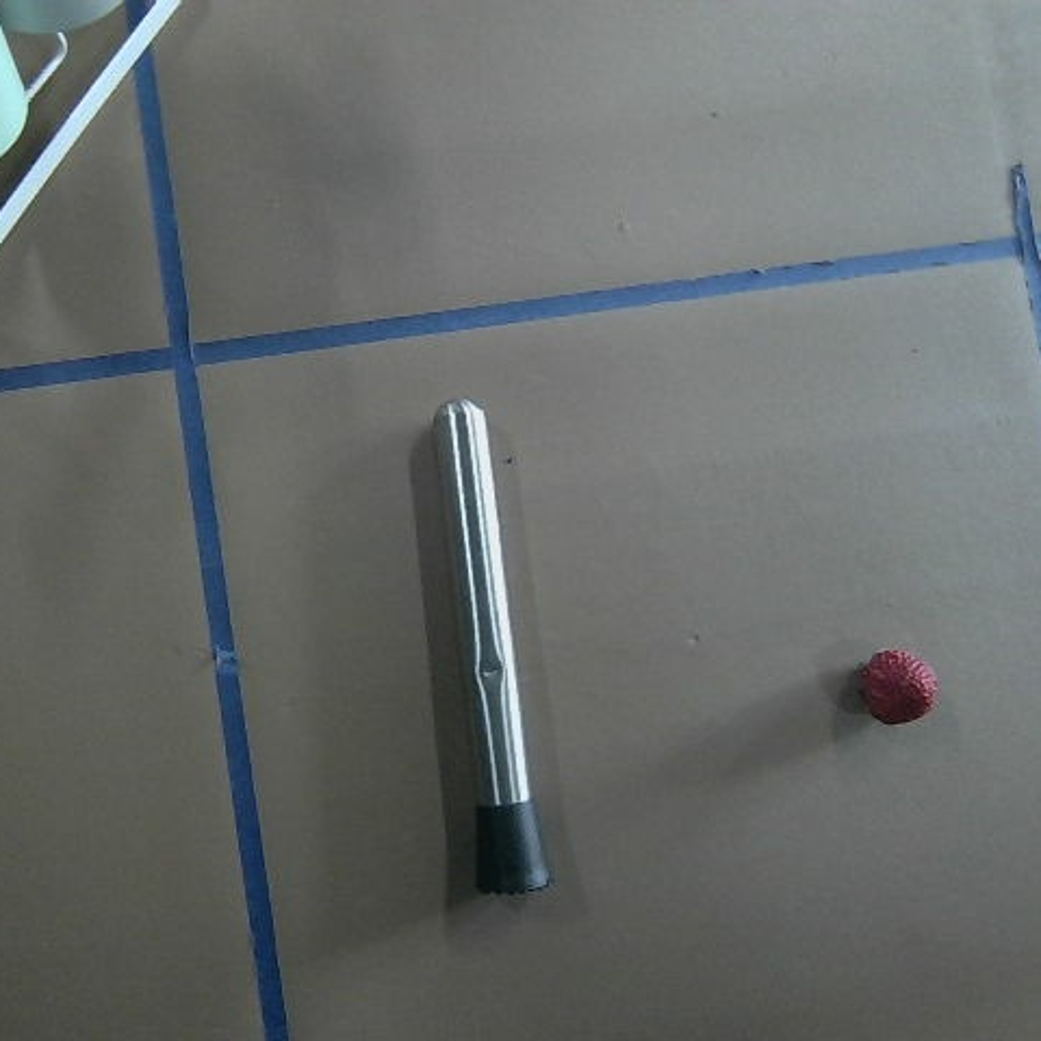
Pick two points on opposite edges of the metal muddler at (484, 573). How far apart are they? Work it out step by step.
Real size ≈ 20.6 cm
Endpoints: (468, 401), (514, 891)
Size in pixels = √((514 − 468)² + (891 − 401)²) = 492 px
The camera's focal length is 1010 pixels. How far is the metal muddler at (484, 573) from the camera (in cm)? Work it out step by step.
Depth = focal length × real size / size in pixels = 1010 × 20.6 / 492 = 42.3 cm
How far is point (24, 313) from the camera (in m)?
0.44
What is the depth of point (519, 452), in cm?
45.4
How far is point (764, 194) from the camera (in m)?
0.47
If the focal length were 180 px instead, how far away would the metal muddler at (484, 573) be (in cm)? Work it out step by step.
Depth = focal length × real size / size in pixels = 180 × 20.6 / 492 = 7.5 cm
